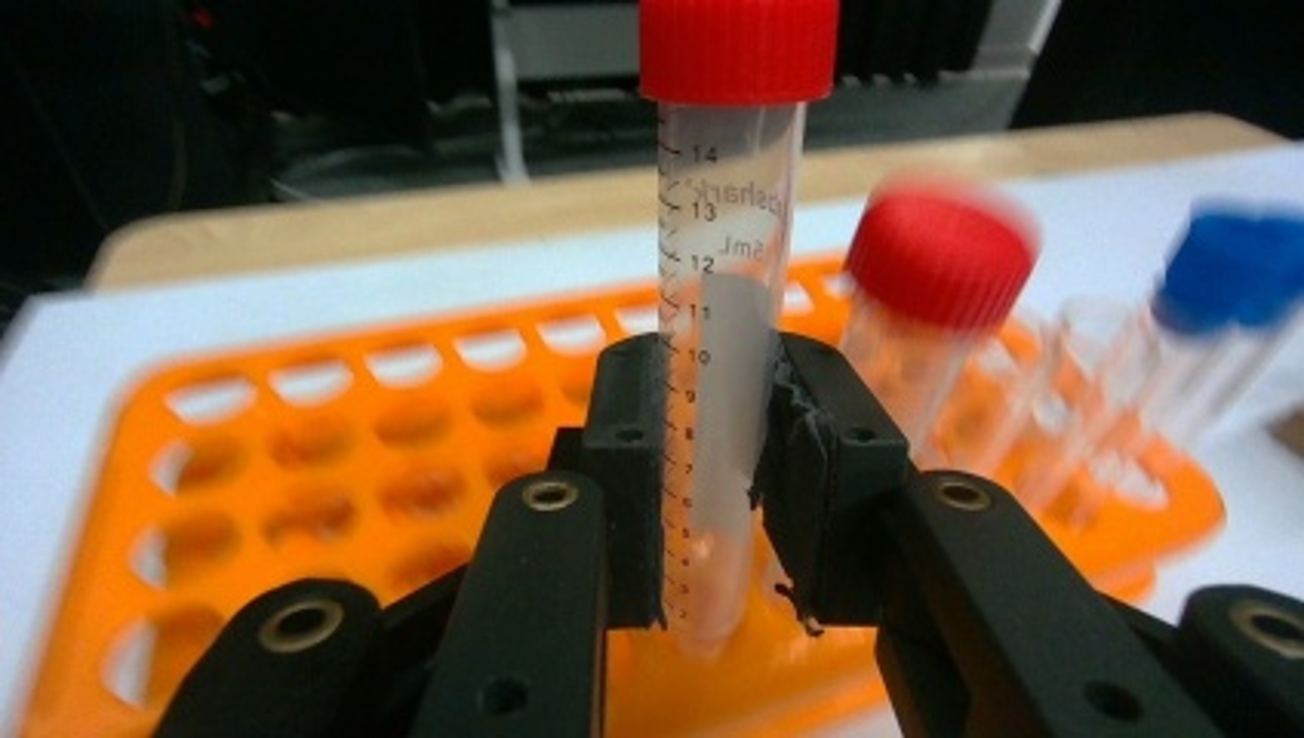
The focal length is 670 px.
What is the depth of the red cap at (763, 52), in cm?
6.9
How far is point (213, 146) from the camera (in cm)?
120.1
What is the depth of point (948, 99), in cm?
227.5
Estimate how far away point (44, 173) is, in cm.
101.7
